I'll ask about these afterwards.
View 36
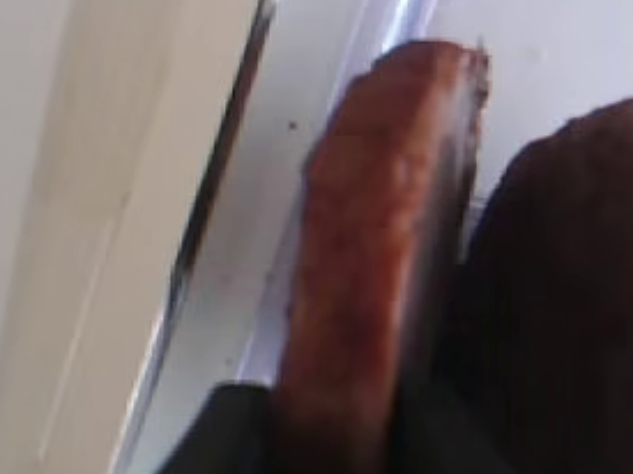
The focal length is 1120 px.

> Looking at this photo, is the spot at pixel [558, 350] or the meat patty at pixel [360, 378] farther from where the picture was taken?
the spot at pixel [558, 350]
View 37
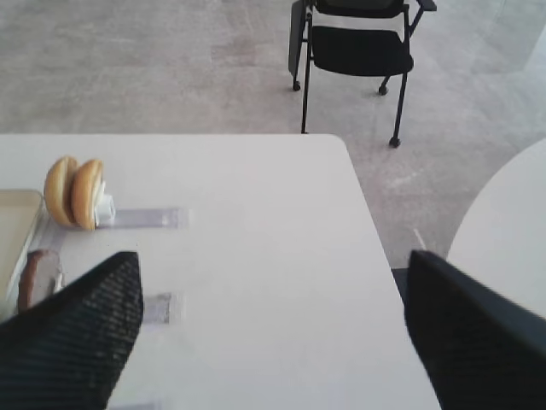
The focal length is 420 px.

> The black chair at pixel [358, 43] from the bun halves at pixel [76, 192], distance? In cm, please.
173.1cm
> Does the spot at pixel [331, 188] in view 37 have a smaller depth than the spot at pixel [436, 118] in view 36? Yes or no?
no
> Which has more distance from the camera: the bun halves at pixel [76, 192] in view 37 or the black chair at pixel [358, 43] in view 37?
the black chair
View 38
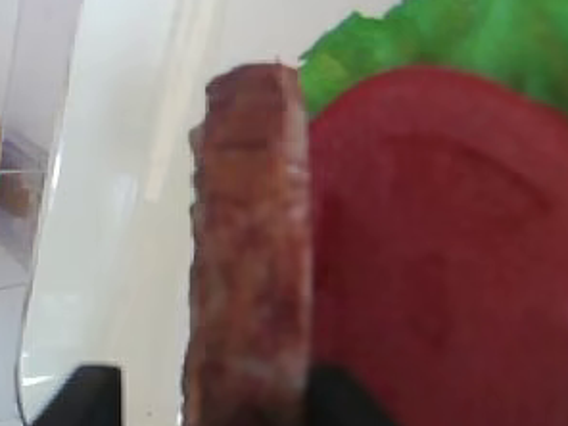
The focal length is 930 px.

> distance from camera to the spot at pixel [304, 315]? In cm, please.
10.6cm
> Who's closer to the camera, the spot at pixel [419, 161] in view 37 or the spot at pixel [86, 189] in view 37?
the spot at pixel [86, 189] in view 37
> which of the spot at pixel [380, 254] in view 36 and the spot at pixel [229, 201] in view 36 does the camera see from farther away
the spot at pixel [229, 201] in view 36
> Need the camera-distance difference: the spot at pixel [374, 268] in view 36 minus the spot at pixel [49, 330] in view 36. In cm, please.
-7.9cm
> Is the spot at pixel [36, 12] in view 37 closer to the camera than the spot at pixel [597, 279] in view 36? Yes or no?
no
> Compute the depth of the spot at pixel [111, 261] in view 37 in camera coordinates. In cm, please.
10.8cm
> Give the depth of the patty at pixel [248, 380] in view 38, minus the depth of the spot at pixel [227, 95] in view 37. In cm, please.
-227.8cm
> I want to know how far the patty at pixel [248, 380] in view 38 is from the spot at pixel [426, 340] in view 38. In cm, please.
6.5cm
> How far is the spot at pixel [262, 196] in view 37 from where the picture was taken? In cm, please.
65.6cm
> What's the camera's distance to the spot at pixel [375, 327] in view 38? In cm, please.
17.2cm
